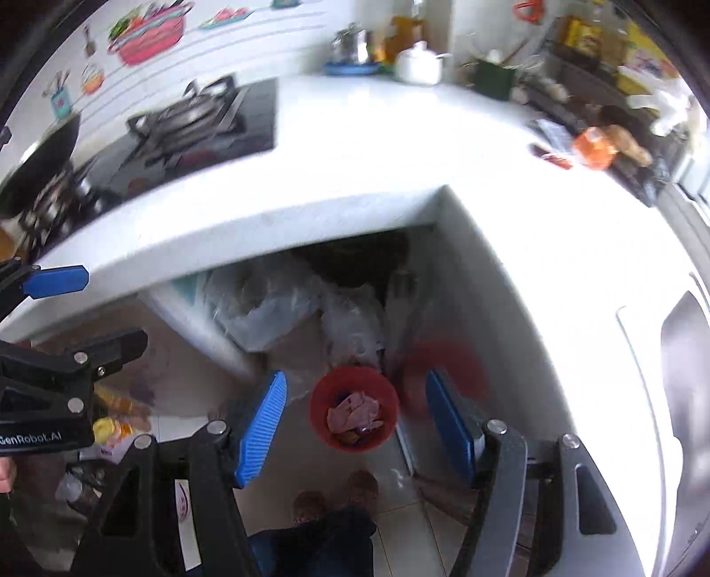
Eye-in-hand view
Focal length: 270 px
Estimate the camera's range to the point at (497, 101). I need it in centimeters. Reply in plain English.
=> 39.1 cm.
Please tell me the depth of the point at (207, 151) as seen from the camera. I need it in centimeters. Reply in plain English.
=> Looks like 24.0 cm.
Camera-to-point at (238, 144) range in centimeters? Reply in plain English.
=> Roughly 24.2 cm.
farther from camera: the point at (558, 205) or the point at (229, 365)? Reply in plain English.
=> The point at (229, 365) is the more distant one.
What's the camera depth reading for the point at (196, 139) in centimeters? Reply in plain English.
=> Somewhere near 25.9 cm.
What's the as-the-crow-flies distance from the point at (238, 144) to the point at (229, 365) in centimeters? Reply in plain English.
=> 42.2 cm
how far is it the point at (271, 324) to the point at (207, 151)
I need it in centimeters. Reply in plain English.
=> 32.3 cm or so.
